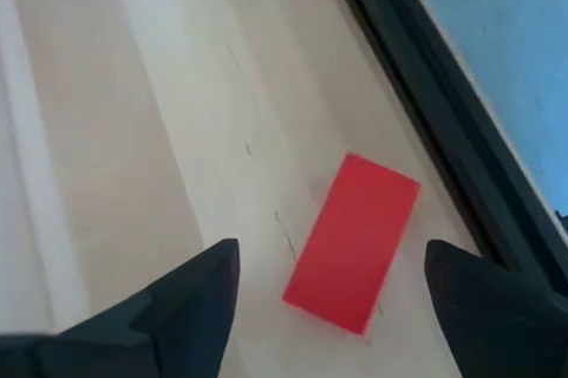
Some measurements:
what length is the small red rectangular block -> Estimated 5.6 centimetres.
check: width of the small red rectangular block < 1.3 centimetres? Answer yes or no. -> no
